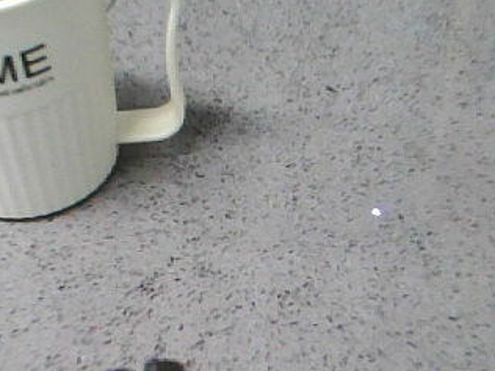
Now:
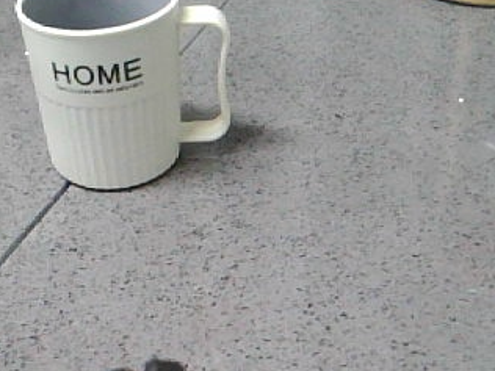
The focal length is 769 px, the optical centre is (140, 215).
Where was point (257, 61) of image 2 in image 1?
[218, 6]
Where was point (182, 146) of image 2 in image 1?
[121, 148]
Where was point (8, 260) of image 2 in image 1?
out of view
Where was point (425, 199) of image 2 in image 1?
[458, 221]
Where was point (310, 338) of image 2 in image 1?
out of view
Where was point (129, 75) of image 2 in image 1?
[30, 70]
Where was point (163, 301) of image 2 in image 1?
out of view
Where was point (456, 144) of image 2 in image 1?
[493, 129]
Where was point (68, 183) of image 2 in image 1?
out of view
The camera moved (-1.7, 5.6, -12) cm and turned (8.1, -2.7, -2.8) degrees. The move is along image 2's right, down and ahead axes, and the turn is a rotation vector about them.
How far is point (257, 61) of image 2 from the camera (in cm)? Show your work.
Same point in image 1: (218, 6)
Lens distortion: small
With the camera's turn undone = (218, 6) rotated by (-8.1, 2.7, 2.8) degrees = (260, 123)
Disparity in y = 123 - 61 = 62 px
Pixels from centre = 123 - 215 = -92 px
Depth = (focal length * move down - pixels from centre * move ahead) / disparity = (769 * 5.6 - (-92) * (-12)) / 62 = (4306.4 - 1104) / 62 = 3202.4 / 62 = 51.7 cm
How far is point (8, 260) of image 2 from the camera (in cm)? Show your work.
Same point in image 1: out of view, so can't triangulate
Depth ≈ 38.6 cm
